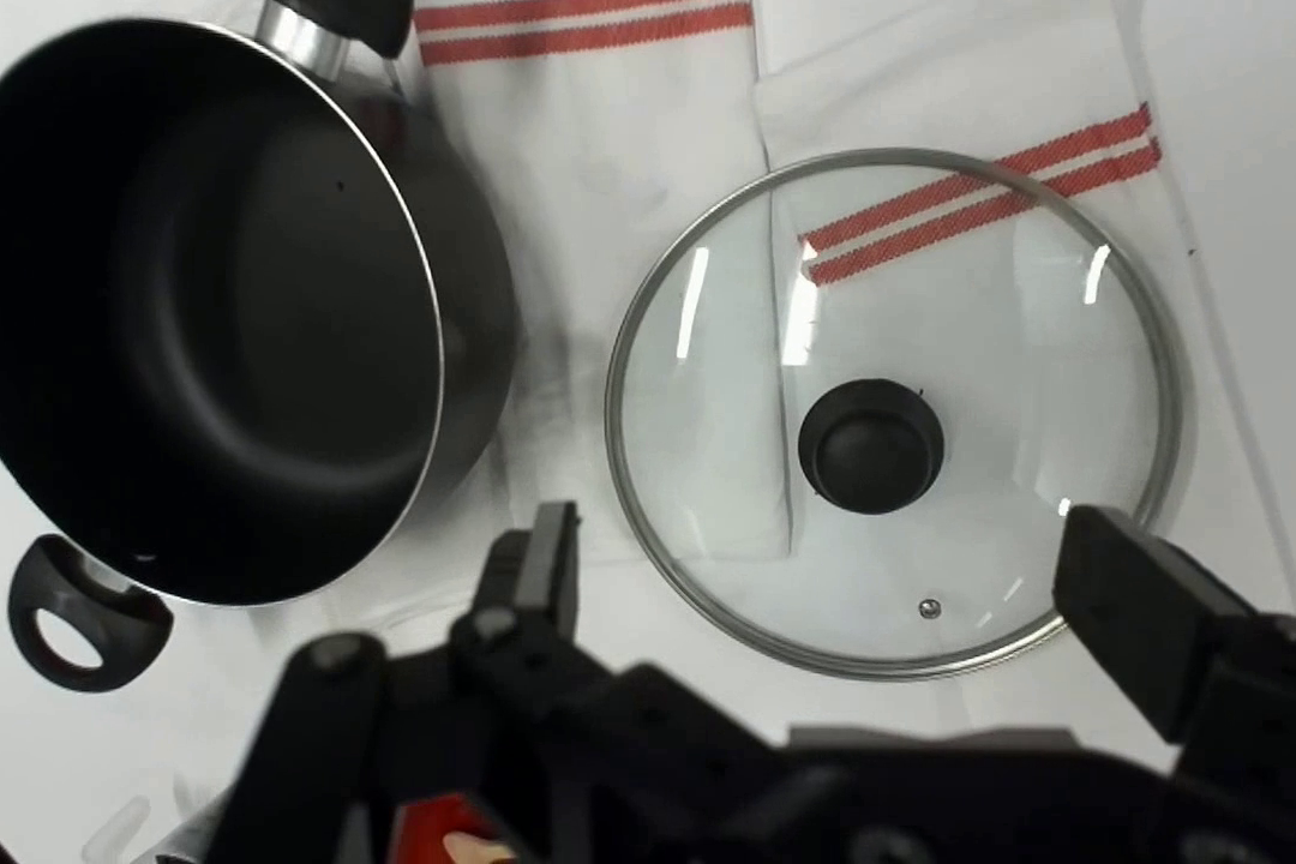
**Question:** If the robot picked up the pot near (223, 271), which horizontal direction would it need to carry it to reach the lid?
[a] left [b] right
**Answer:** [b]

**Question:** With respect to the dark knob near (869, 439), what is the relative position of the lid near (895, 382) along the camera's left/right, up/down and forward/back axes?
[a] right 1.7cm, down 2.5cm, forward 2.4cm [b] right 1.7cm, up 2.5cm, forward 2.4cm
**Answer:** [b]

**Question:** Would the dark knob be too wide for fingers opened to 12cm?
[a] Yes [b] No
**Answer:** [b]

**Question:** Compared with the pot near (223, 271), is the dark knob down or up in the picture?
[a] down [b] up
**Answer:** [a]

